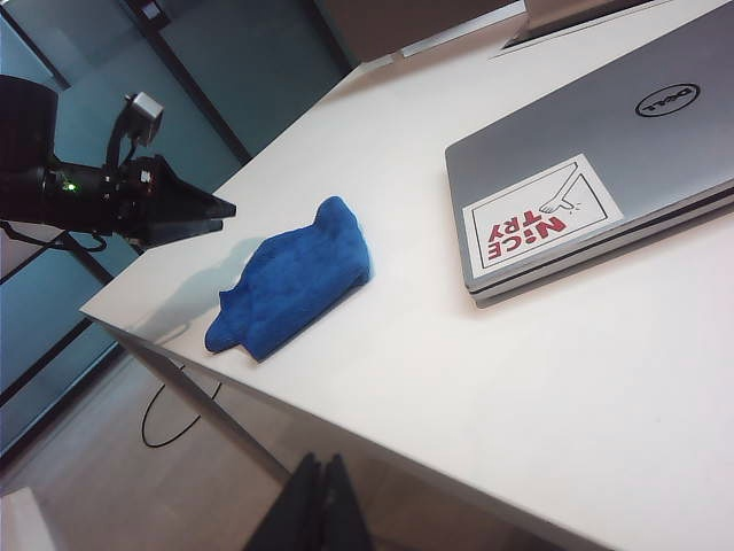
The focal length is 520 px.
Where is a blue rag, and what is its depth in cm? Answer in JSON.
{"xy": [299, 270], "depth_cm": 49.7}
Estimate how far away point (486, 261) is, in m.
0.332
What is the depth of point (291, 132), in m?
1.056
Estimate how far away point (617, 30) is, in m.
0.564
